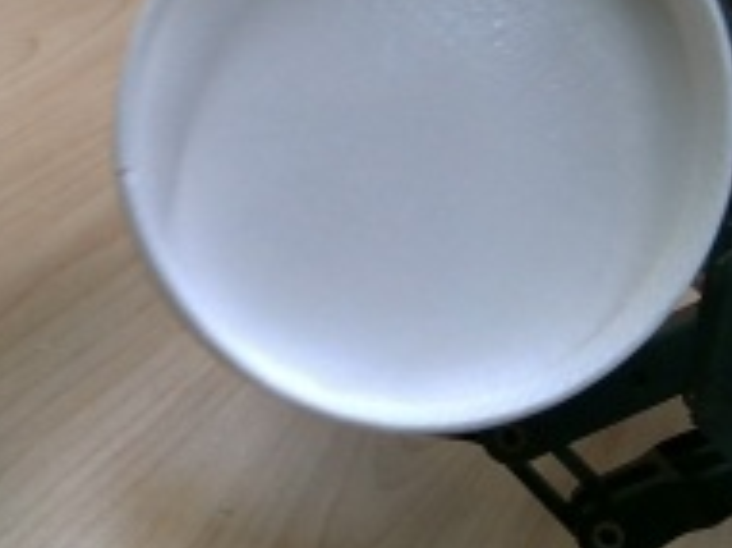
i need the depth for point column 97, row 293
0.241 m from the camera.
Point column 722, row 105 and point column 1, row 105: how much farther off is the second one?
Point column 1, row 105 sits 0.208 m further back.
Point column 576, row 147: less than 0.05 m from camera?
No.
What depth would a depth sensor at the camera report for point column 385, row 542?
It's 0.203 m away.
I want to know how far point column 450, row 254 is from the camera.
I'd say 0.097 m.
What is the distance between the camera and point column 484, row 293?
The camera is 0.097 m from point column 484, row 293.
